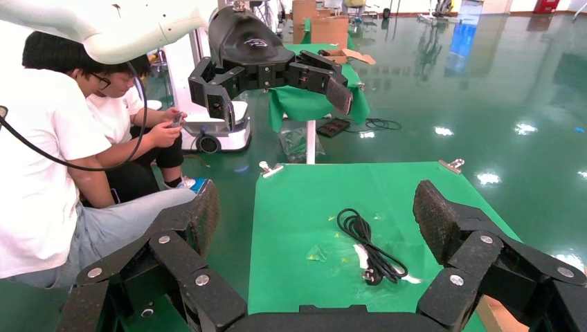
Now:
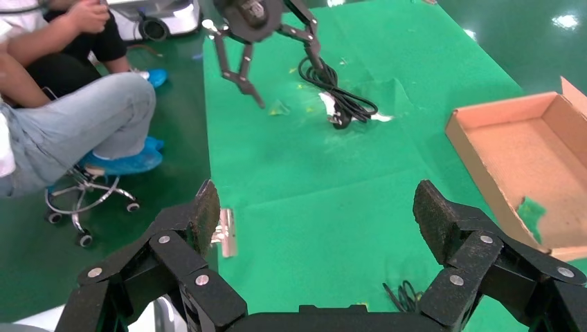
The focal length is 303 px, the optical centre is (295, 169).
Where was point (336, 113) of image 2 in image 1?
[368, 269]
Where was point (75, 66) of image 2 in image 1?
[142, 175]
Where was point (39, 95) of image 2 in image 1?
[108, 198]
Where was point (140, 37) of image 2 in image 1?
[195, 148]
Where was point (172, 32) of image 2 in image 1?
[222, 148]
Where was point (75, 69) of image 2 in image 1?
[142, 177]
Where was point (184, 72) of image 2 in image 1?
[225, 183]
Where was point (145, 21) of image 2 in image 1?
[203, 137]
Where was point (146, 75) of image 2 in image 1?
[192, 183]
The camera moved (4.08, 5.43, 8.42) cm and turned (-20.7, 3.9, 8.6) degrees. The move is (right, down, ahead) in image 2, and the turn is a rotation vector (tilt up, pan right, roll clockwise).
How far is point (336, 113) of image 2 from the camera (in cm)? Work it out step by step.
Same point in image 1: (368, 269)
Lens distortion: small
Corrected for the turn = (368, 269) rotated by (20.7, -3.9, -8.6) degrees = (349, 146)
Shift in y = 146 − 113 = 33 px
Pixels from centre = 146 − 169 = -23 px
Depth = (focal length × move down − pixels from centre × move ahead) / shift = (303 × 5.43 − (-23) × 8.42) / 33 = (1645.29 − (-193.66)) / 33 = 1838.95 / 33 = 55.7 cm
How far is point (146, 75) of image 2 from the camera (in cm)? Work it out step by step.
Same point in image 1: (192, 183)
Lens distortion: small
Corrected for the turn = (192, 183) rotated by (20.7, -3.9, -8.6) degrees = (158, 88)
Shift in y = 88 − 75 = 13 px
Pixels from centre = 88 − 169 = -81 px
Depth = (focal length × move down − pixels from centre × move ahead) / shift = (303 × 5.43 − (-81) × 8.42) / 13 = (1645.29 − (-682.02)) / 13 = 2327.31 / 13 = 179.0 cm
